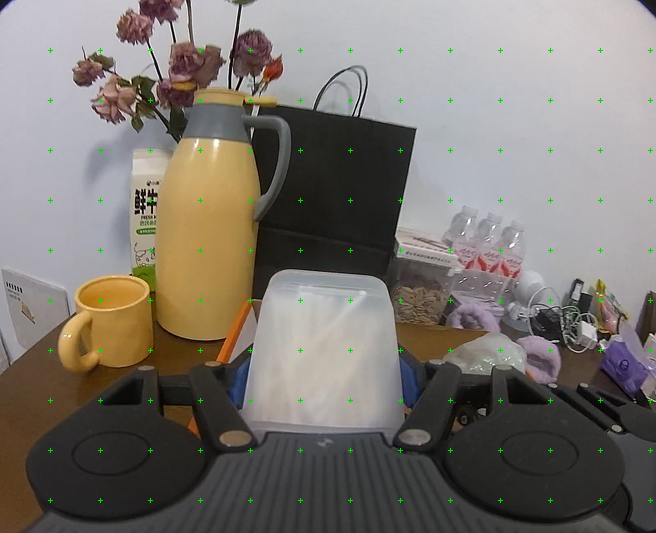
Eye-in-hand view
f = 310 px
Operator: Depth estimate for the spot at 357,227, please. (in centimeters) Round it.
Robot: Roughly 48 centimetres.
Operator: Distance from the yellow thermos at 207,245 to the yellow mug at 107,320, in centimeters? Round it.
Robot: Roughly 15 centimetres.
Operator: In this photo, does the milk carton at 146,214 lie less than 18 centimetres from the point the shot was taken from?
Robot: No.
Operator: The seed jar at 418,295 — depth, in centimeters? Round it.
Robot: Roughly 50 centimetres.
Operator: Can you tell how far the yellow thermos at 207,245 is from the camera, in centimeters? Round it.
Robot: Roughly 34 centimetres.
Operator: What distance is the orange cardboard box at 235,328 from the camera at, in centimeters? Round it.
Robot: Roughly 29 centimetres.
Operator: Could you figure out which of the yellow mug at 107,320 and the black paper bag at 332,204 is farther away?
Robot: The black paper bag.
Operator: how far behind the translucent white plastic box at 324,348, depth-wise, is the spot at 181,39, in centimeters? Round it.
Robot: Roughly 35 centimetres.
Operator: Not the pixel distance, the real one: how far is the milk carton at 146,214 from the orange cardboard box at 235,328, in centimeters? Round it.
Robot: Roughly 27 centimetres.
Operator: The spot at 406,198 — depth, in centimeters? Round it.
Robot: Roughly 58 centimetres.
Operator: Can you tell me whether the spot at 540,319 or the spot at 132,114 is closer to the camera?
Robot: The spot at 132,114.
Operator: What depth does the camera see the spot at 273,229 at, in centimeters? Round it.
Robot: Roughly 49 centimetres.
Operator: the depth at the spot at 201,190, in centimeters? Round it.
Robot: Roughly 32 centimetres.
